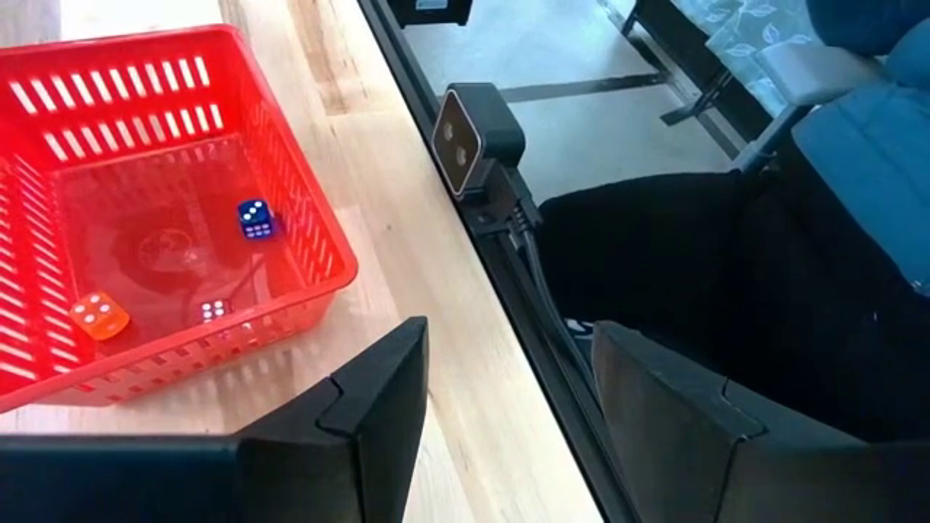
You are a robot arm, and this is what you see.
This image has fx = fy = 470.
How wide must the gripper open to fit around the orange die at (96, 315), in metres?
0.019 m

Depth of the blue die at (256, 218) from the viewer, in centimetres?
22.2 cm

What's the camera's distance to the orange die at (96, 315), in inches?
7.3 in

